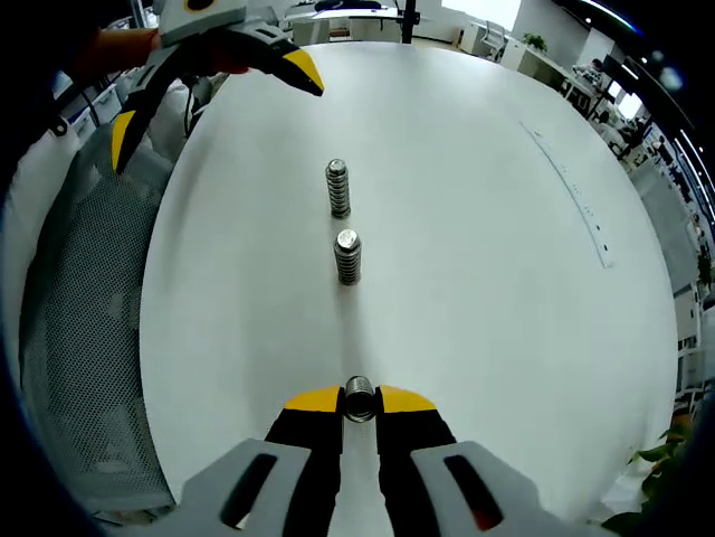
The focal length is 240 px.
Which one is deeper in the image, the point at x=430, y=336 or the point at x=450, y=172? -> The point at x=450, y=172
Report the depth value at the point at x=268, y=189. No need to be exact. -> 21 cm
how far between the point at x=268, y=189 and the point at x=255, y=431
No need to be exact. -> 21 cm
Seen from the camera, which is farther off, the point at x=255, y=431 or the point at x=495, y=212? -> The point at x=495, y=212
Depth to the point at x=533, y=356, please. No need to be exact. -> 16 cm
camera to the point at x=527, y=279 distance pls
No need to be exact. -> 18 cm
